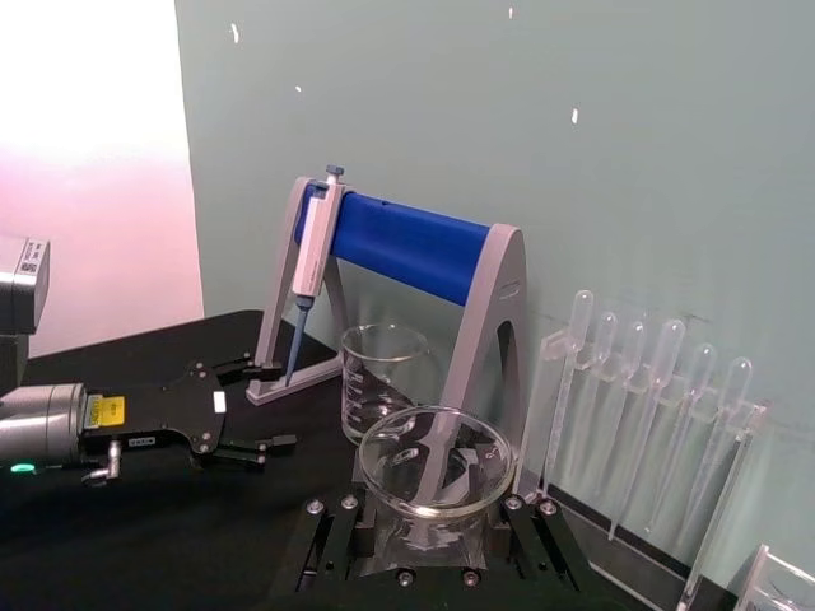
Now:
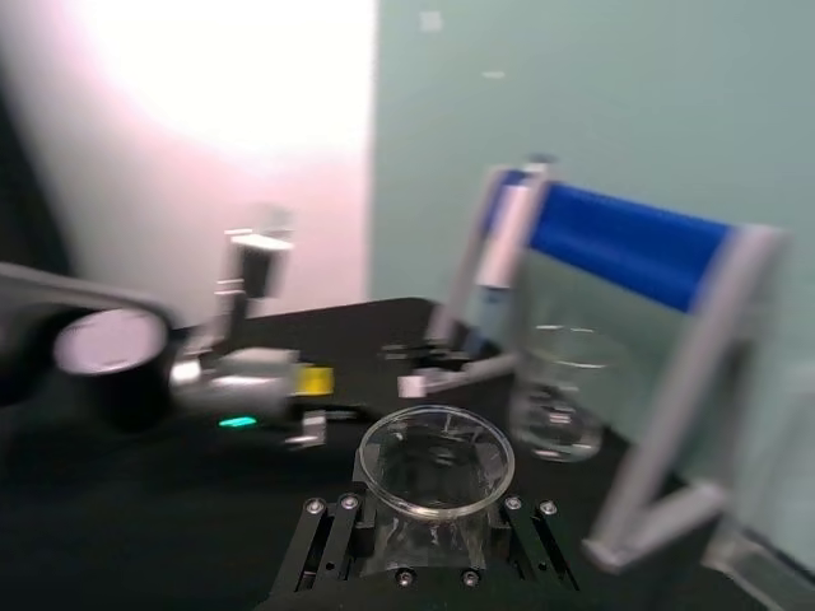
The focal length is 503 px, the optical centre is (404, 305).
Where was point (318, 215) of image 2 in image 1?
[139, 233]
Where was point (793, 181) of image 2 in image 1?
[534, 185]
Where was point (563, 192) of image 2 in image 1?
[356, 201]
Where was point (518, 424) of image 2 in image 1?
[346, 421]
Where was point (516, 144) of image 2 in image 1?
[324, 155]
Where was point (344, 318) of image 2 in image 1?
[171, 340]
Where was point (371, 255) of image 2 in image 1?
[204, 270]
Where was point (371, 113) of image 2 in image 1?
[187, 125]
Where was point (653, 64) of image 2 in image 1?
[426, 84]
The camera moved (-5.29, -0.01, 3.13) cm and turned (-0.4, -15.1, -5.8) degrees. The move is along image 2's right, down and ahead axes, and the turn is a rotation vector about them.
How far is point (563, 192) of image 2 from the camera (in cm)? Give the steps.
Same point in image 1: (356, 201)
Lens distortion: small
With the camera's turn undone = (356, 201) rotated by (0.4, 15.1, 5.8) degrees = (501, 198)
Disparity in x = 501 - 563 = -62 px
Pixels from centre = 501 - 404 = 97 px
Depth = (focal length * move right - pixels from centre * move ahead) / disparity = (503 * (-5.29) - 97 * 3.13) / (-62) = (-2660.87 - 303.61) / (-62) = -2964.48 / (-62) = 47.8 cm
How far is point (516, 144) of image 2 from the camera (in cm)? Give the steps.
Same point in image 1: (324, 155)
Lens distortion: small
With the camera's turn undone = (324, 155) rotated by (0.4, 15.1, 5.8) degrees = (473, 151)
Disparity in x = 473 - 516 = -43 px
Pixels from centre = 473 - 404 = 69 px
Depth = (focal length * move right - pixels from centre * move ahead) / disparity = (503 * (-5.29) - 69 * 3.13) / (-43) = (-2660.87 - 215.97) / (-43) = -2876.84 / (-43) = 66.9 cm
